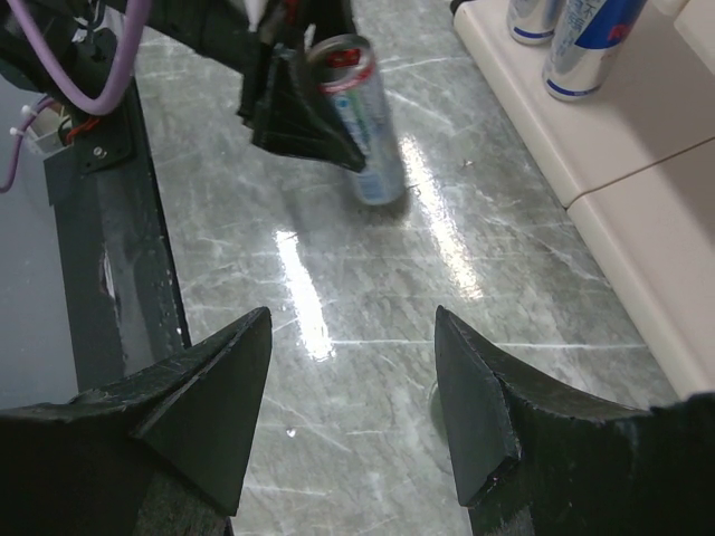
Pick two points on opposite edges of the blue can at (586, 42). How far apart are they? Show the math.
Real size ≈ 5.2 cm
Edge pixels: (556, 27), (616, 57)
Apparent size = √((616 - 556)² + (57 - 27)²) = 67 px
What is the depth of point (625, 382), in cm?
34.1
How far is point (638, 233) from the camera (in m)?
0.345
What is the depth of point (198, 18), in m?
0.267
